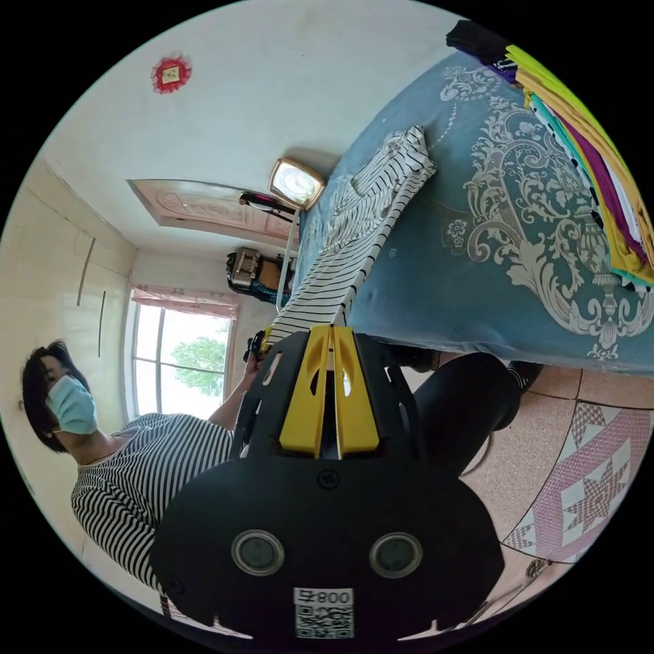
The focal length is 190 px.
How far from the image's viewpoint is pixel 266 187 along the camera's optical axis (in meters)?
1.765

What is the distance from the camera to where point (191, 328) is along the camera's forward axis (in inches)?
172.67

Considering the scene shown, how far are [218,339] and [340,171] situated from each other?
193.76 inches

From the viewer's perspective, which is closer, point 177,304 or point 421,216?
point 421,216

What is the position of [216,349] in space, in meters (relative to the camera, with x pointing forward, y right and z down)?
(4.707, -3.118, 0.442)

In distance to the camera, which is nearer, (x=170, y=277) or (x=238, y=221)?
(x=238, y=221)

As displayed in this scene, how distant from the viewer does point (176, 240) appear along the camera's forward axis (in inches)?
124.06

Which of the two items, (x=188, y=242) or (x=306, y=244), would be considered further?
(x=188, y=242)

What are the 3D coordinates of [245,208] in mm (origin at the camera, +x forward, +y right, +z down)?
(2292, -1231, -1824)

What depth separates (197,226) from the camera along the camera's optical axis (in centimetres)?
275.0

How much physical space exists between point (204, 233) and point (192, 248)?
42.05 inches

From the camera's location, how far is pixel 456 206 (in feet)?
1.231

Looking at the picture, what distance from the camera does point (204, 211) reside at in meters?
2.363

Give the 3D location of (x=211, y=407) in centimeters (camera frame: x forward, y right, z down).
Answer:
(470.1, -344.4, 215.2)

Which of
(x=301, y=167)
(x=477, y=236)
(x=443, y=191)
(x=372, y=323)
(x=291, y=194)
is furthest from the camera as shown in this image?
(x=291, y=194)

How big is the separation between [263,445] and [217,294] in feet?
17.133

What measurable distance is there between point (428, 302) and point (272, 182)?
2.069m

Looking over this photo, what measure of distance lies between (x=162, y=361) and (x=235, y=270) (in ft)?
11.542

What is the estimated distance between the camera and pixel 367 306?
0.701 meters

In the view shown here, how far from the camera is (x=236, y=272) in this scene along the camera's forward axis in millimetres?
3513

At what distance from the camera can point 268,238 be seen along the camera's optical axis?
132.12 inches

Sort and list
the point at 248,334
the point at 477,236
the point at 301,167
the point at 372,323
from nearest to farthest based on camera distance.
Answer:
the point at 477,236 → the point at 372,323 → the point at 301,167 → the point at 248,334

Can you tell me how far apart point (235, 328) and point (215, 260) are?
6.108 ft
